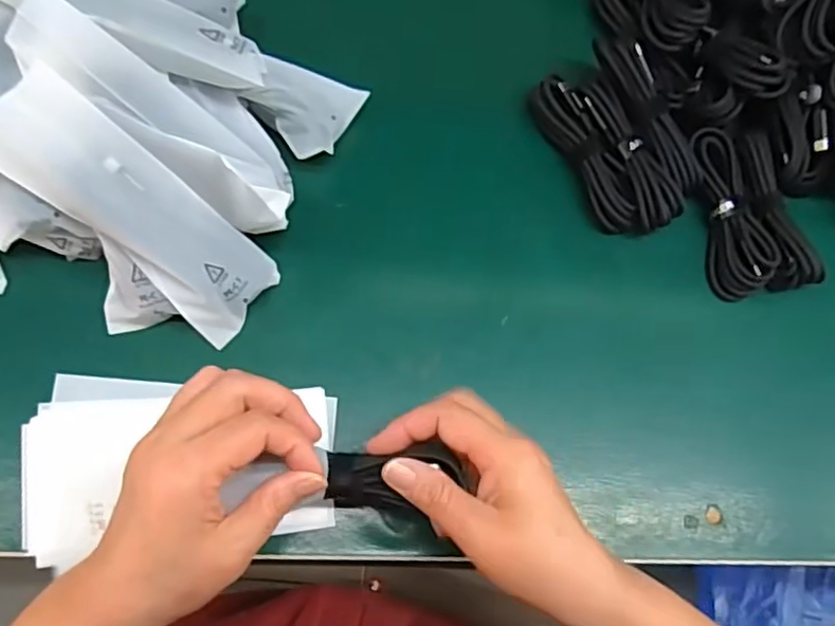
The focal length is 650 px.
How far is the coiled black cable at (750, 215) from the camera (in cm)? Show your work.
Edges: (712, 128), (747, 298)
Actual size ≈ 11.4 cm
Size in pixels = √((747 - 712)² + (298 - 128)²) = 174 px
Distance = focal length · actual size / size in pixels = 650 · 11.4 / 174 = 42.6 cm
